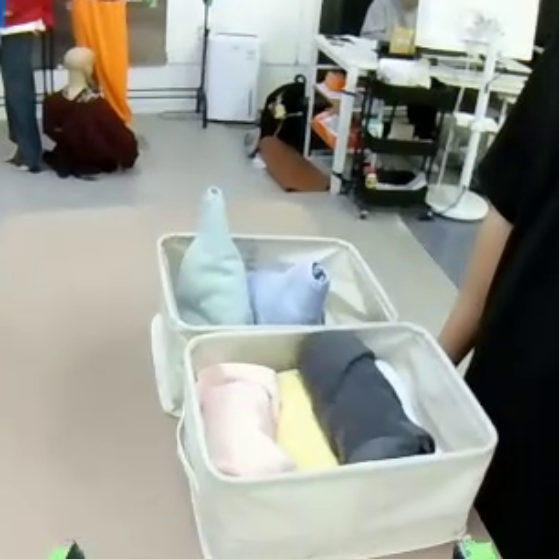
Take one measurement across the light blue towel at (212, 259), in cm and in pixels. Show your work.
Physical size: about 7.8 cm
Edges: (181, 264), (239, 255)
Size in pixels = sqrt((239 - 181)^2 + (264 - 255)^2) = 59 px
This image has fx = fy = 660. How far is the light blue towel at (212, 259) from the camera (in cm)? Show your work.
Depth = focal length * physical size / size in pixels = 660 * 7.8 / 59 = 87.3 cm
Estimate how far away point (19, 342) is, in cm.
88.1
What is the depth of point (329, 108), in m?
3.638
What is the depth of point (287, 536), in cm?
59.9
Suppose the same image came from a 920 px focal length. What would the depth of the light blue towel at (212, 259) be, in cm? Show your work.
Depth = focal length * physical size / size in pixels = 920 * 7.8 / 59 = 121.6 cm
